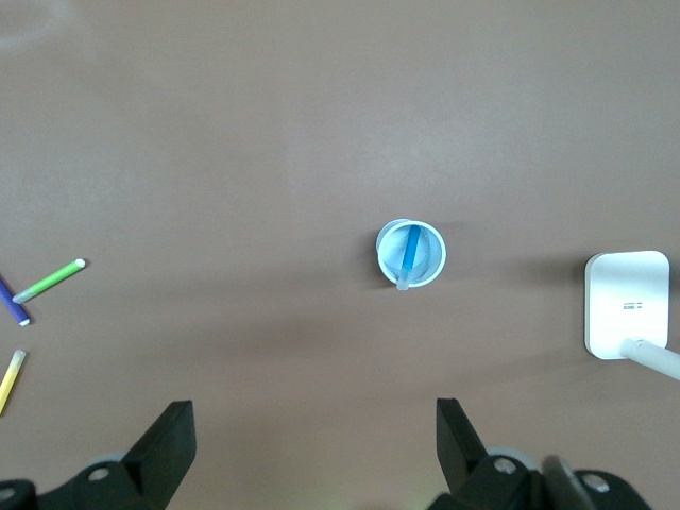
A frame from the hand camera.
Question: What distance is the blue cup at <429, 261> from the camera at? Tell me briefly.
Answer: It's roughly 59.3 centimeters from the lens.

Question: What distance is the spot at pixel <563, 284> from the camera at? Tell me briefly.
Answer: It's roughly 64.0 centimeters from the lens.

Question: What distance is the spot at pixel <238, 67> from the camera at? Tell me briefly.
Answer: It's roughly 61.5 centimeters from the lens.

